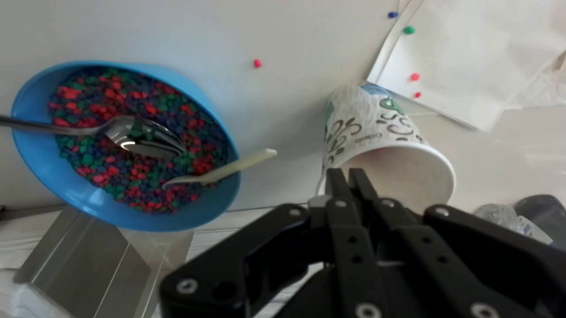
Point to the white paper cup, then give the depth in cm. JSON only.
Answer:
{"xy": [371, 119], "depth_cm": 21.7}

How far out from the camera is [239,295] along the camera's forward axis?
8.6 centimetres

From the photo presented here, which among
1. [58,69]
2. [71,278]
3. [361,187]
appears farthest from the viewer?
[71,278]

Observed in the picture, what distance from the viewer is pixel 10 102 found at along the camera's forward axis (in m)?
0.302

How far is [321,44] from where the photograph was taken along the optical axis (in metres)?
0.262

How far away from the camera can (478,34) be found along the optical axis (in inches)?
9.92

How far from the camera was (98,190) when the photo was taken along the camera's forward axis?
30.5 cm

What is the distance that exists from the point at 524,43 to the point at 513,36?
1.1cm

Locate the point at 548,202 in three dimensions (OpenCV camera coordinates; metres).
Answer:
(0.293, 0.047, 0.360)

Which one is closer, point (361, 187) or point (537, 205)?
point (361, 187)

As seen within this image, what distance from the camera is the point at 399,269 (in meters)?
0.093

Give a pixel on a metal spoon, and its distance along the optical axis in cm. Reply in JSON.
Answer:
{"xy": [145, 137], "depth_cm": 28.1}

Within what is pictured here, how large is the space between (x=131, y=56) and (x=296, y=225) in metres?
0.234

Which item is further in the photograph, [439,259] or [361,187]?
[361,187]

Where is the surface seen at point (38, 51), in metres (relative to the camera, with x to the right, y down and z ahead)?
(-0.206, -0.091, 0.271)

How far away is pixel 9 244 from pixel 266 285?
1.274 ft

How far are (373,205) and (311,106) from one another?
0.605ft

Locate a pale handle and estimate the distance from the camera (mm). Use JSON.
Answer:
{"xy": [248, 164], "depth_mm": 245}

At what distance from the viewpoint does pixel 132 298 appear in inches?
16.54

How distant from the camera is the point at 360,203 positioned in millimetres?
139
